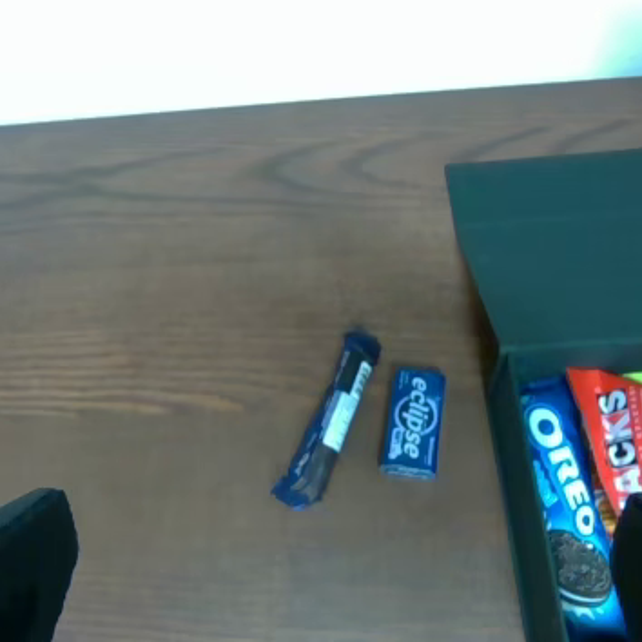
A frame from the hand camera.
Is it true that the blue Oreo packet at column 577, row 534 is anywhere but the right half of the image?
No
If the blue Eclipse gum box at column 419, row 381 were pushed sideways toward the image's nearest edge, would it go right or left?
Right
